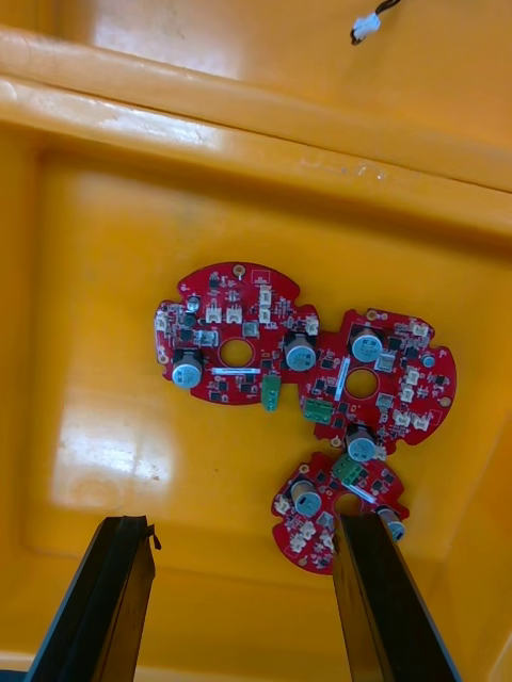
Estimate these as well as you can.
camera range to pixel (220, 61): 0.202 m
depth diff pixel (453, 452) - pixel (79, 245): 0.047 m
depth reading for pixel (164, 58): 0.202 m
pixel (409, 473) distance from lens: 0.280 m
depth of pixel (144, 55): 0.201 m
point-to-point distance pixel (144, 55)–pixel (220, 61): 0.037 m
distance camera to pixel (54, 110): 0.152 m
